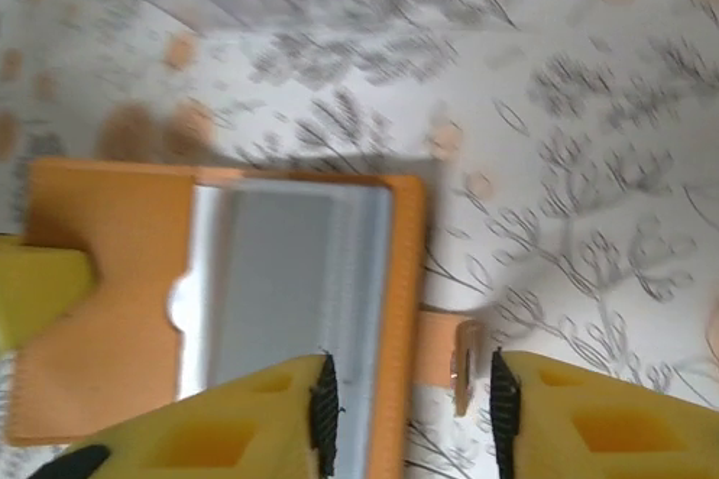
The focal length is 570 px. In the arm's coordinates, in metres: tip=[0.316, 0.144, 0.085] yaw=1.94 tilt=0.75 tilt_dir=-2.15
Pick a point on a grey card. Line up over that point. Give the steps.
Grey card: pixel (288, 280)
Where the gripper would land: (543, 322)
Error right in the image ≈ -0.083 m
Error up in the image ≈ 0.012 m
Image right, in the arm's axes = (cos(yaw), sin(yaw)) = (cos(1.94), sin(1.94)) = (-0.361, 0.933)
Image up, in the arm's axes = (-sin(yaw), cos(yaw)) = (-0.933, -0.361)
Move = error right × image right + error up × image up = -0.083 × (-0.361, 0.933) + 0.012 × (-0.933, -0.361) = (0.019, -0.082) m
Goal = tip + move = (0.316, 0.144) + (0.019, -0.082) = (0.335, 0.062) m
Distance to move = √(0.019² + (-0.082)²) = 0.084 m
Lined up before moving (within 0.02 m)? 0.084 ≥ 0.02, so no
